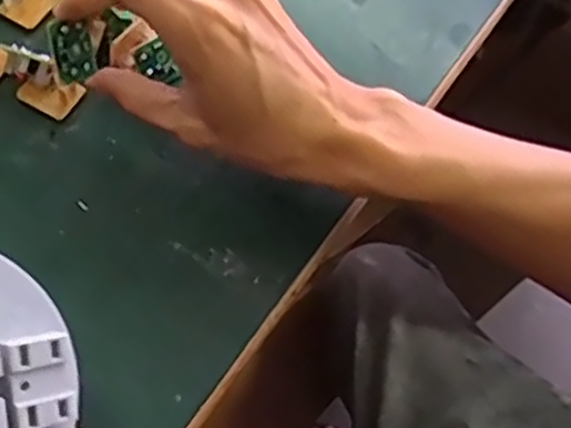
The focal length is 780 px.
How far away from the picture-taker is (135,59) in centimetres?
40.4

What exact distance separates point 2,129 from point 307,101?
0.162m

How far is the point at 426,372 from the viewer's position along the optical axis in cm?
62.7

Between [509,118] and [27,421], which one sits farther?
[509,118]

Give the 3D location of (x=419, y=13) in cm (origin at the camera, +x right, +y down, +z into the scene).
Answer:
(7.5, -11.4, 47.2)

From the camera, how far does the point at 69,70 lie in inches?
14.28

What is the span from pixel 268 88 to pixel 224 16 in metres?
0.035

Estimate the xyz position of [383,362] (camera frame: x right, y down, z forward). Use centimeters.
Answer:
(7.8, 12.1, 64.4)

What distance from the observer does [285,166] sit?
35.1cm

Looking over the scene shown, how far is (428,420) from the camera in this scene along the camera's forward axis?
0.600 m

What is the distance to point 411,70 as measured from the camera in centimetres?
49.0

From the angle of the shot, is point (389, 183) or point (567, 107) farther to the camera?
point (567, 107)

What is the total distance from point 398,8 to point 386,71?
4.0cm

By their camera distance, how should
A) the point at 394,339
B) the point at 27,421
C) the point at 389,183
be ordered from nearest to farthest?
1. the point at 27,421
2. the point at 389,183
3. the point at 394,339

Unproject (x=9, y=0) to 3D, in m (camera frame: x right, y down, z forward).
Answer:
(-0.153, -0.118, 0.420)

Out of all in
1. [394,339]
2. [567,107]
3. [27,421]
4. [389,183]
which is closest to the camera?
[27,421]

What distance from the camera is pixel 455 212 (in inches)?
14.41

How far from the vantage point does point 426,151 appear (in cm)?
35.5

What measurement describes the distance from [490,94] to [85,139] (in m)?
0.609

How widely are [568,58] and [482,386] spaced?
15.93 inches

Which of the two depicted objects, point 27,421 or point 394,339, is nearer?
point 27,421

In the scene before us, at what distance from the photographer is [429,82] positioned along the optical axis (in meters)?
0.487

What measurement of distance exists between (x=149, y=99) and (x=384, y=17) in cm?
17.8
